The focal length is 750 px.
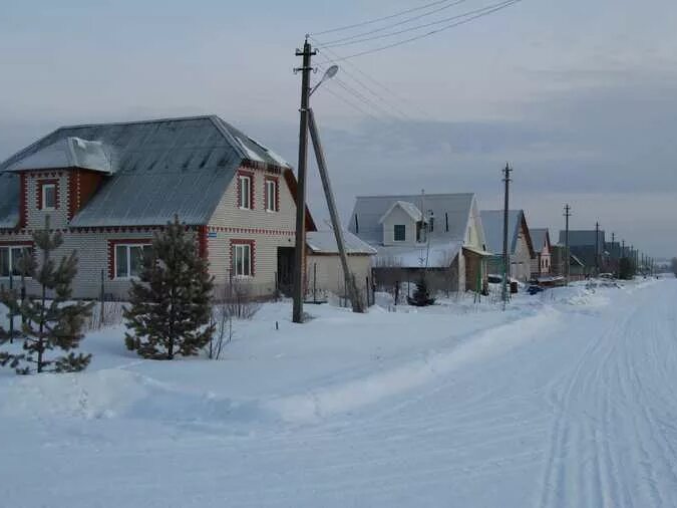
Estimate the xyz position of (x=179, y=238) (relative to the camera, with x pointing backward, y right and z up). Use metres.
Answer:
(-13.38, -2.82, 0.28)

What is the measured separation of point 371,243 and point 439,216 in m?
5.00

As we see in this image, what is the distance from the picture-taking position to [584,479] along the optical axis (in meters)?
6.73

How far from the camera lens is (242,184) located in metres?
28.0

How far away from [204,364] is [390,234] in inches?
1501

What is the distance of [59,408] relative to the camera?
29.7 feet

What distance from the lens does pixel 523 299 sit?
40.7 m

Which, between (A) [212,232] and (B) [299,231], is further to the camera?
(A) [212,232]

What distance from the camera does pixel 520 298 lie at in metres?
42.1

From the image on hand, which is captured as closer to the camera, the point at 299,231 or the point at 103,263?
the point at 299,231

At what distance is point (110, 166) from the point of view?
29.2 meters

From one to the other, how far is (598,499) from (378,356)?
26.9 ft

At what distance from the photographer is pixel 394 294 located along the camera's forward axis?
1400 inches

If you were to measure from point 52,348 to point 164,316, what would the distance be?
7.89 feet

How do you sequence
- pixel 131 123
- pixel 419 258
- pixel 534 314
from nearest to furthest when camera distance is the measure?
pixel 534 314
pixel 131 123
pixel 419 258

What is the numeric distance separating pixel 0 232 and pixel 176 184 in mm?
7148

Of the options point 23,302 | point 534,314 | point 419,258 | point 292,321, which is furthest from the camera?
point 419,258

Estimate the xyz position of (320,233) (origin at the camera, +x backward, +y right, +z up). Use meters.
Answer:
(-37.98, -0.91, 1.03)

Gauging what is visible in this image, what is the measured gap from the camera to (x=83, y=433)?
816 centimetres

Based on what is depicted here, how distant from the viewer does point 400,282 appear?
126ft

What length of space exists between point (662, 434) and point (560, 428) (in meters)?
1.12

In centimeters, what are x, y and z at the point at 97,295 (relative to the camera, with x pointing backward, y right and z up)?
(-2689, -855, -148)

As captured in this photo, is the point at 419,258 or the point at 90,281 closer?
the point at 90,281
